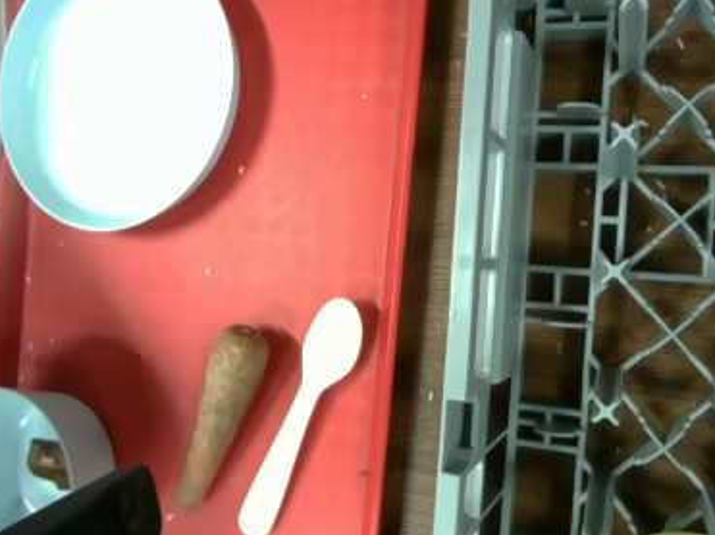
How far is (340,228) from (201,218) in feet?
0.315

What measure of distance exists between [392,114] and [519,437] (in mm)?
192

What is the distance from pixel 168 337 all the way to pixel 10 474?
155mm

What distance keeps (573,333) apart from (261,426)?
19.5 centimetres

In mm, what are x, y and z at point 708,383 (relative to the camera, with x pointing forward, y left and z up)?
(284, -171, -57)

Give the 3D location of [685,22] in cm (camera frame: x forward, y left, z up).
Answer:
(28.8, -16.2, 12.2)

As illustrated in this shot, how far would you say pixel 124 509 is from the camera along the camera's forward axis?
9.0cm

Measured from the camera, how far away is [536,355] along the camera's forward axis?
1.043ft

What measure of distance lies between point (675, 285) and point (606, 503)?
0.358ft

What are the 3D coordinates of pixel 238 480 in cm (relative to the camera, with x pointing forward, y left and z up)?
(39.4, 7.1, -13.0)

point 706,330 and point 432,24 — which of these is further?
point 432,24

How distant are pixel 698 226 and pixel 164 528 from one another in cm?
36.7

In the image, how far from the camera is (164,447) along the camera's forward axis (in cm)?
41.8

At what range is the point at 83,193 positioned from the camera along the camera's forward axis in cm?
44.0

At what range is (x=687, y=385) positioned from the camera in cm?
28.9

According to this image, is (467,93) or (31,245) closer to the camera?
(467,93)

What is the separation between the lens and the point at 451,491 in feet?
0.786

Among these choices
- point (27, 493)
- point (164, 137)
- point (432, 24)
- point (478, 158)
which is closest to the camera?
point (478, 158)

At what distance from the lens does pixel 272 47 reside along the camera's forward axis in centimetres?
39.0

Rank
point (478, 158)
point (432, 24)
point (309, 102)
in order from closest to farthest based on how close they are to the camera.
point (478, 158)
point (432, 24)
point (309, 102)

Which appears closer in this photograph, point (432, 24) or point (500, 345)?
point (500, 345)

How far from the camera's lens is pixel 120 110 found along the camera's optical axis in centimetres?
43.1

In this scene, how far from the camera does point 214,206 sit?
1.329ft
